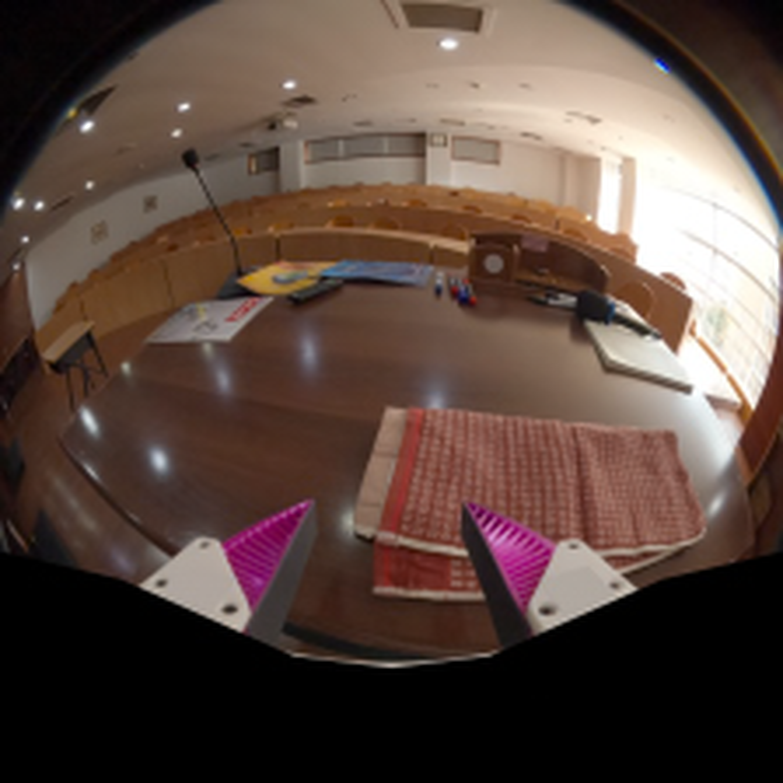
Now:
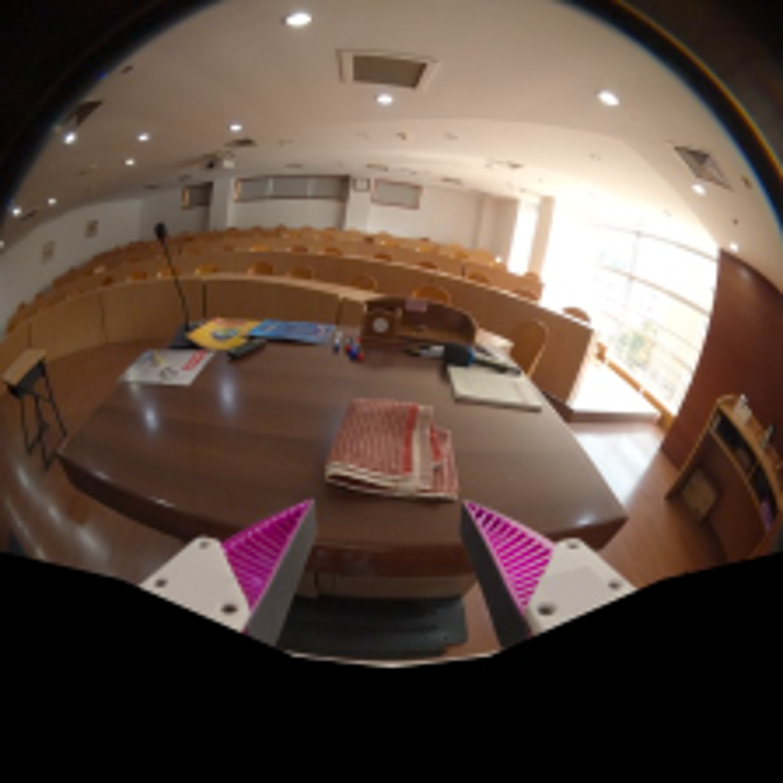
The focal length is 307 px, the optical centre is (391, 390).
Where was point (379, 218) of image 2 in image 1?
[461, 173]
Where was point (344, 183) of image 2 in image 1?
[420, 140]
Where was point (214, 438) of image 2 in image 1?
[249, 420]
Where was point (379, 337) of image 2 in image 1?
[492, 279]
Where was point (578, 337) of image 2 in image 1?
[680, 305]
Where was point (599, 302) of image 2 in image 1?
[688, 272]
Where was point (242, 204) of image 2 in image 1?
[315, 165]
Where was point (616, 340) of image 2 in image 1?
[705, 316]
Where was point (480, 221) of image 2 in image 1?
[565, 179]
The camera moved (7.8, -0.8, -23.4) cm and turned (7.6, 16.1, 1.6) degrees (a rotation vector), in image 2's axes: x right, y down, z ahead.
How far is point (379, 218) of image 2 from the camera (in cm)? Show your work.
Same point in image 1: (461, 173)
Lens distortion: too large to triangulate
Depth by eye ≈ 656.1 cm
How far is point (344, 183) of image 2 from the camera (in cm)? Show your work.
Same point in image 1: (420, 140)
Lens distortion: too large to triangulate
Depth by eye ≈ 613.1 cm
